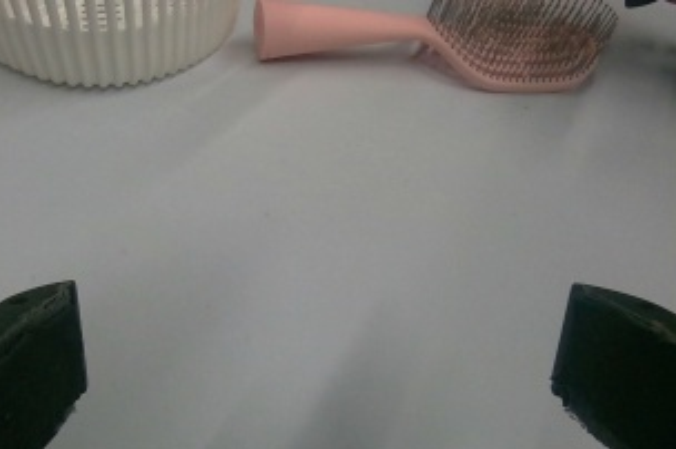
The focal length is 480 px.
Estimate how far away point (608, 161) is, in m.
0.265
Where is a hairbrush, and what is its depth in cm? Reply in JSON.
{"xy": [519, 45], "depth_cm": 30.9}
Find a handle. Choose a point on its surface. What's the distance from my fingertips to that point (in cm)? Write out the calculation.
Where the fingertips would meet: at (317, 298), depth: about 11.4 cm
Handle: at (296, 27), depth: about 25.6 cm
Ahead = object depth - fingertip depth = 25.6 - 11.4 = 14.2 cm
Right of the fingertips: about 0.2 cm
Down from the fingertips: about -13.5 cm
Straight-line distance = sqrt(ahead^2 + right^2 + down^2) = sqrt(14.2^2 + 0.2^2 + (-13.5)^2) = 19.6 cm
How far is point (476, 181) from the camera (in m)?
0.237
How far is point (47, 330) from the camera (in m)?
0.077
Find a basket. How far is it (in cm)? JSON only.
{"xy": [94, 43], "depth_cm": 21.2}
